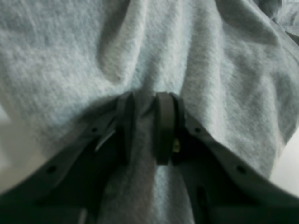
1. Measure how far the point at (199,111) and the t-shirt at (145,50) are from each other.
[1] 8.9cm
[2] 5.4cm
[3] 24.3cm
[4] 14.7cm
2
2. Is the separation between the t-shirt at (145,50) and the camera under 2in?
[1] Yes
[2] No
2
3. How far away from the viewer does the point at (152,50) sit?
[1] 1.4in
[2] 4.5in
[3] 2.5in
2
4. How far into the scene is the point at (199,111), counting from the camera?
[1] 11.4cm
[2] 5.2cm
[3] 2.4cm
1
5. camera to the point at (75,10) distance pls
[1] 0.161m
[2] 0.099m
2
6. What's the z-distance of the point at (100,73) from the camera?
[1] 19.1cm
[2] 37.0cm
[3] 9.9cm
3
